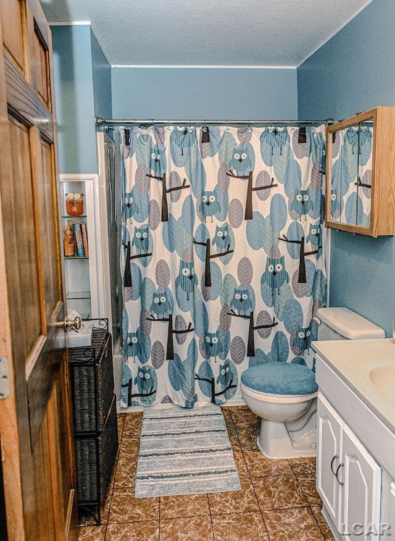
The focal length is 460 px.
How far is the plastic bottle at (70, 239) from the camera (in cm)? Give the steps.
Edges: (69, 220), (69, 257)
Real size ≈ 22.9 cm
Size in pixels = 257 - 220 = 37 px
Distance = focal length * real size / size in pixels = 460 * 22.9 / 37 = 284.7 cm
